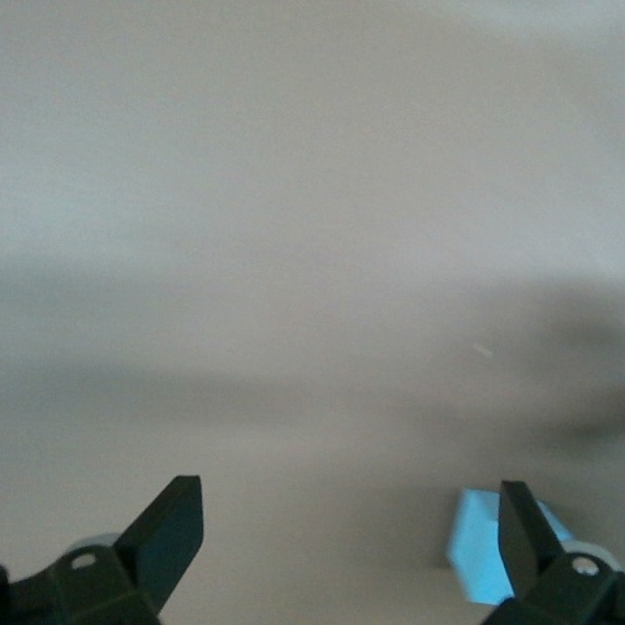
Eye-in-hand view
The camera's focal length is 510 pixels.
the blue block at (482,550) vertical alignment error from the gripper axis, hand camera ... down 120 millimetres
the blue block at (482,550) observed depth ... 358 millimetres
the blue block at (482,550) offset left or right of the fingertips ... right 81 millimetres
